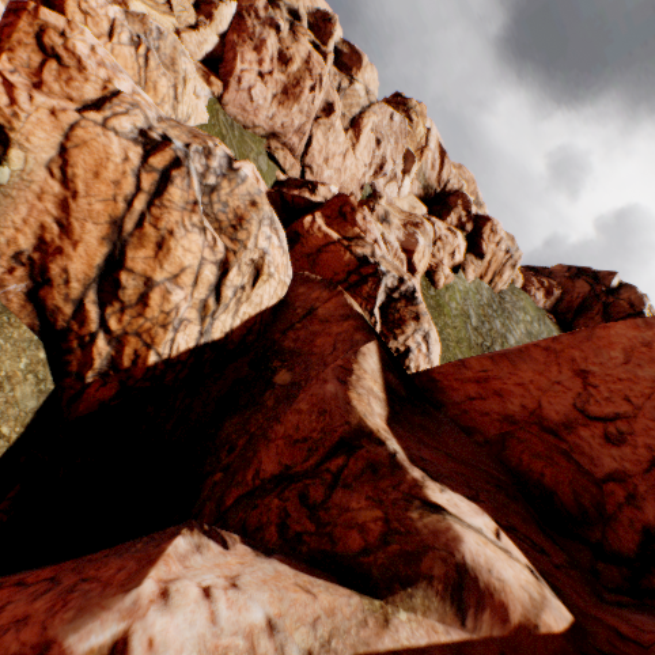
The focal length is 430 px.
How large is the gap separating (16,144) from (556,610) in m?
17.2

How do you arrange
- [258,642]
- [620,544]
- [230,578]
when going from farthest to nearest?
[620,544] > [230,578] > [258,642]

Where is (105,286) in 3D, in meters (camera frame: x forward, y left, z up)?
(12.85, 6.63, 1.19)

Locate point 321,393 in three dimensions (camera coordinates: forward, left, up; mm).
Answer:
(13108, 194, -2055)

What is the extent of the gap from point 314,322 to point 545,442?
10.6 metres

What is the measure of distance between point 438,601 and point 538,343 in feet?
51.8

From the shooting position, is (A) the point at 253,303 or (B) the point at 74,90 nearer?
(B) the point at 74,90

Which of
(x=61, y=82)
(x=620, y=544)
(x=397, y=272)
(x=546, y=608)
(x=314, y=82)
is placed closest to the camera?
(x=546, y=608)

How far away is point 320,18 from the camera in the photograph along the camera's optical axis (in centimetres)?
3068

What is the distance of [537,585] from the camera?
8.93 meters

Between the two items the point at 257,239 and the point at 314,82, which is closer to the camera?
the point at 257,239

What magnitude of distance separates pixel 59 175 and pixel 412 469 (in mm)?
12644

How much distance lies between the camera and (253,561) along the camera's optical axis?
731 cm

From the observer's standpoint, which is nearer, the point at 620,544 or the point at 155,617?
the point at 155,617

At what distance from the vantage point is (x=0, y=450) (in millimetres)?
10305

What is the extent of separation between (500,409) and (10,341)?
18.1 meters

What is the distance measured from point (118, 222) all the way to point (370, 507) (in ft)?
35.3

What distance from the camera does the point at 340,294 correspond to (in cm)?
1960

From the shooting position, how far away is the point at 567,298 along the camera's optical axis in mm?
63105

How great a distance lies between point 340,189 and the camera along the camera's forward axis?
32.8m

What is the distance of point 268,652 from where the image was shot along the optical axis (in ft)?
18.7

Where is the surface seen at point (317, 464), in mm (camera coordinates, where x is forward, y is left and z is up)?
(11372, 276, -3703)

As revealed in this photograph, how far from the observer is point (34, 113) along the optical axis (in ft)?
40.0
